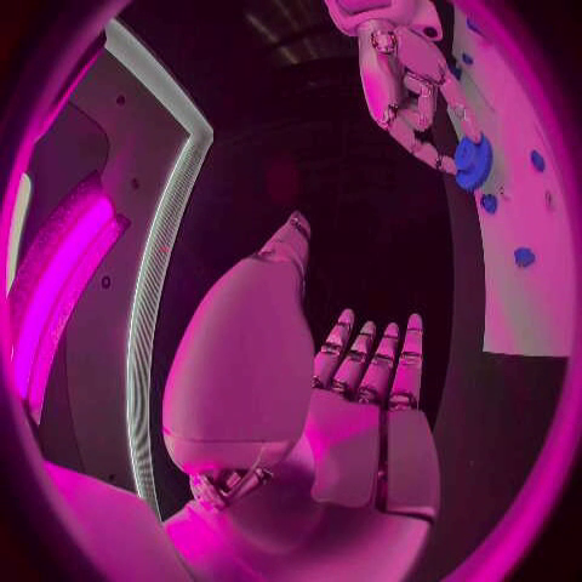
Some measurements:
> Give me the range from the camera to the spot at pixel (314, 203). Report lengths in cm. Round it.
82 centimetres
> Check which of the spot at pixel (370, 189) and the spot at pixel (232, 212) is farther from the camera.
The spot at pixel (232, 212)
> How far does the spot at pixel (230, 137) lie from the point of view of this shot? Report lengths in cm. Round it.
137 centimetres
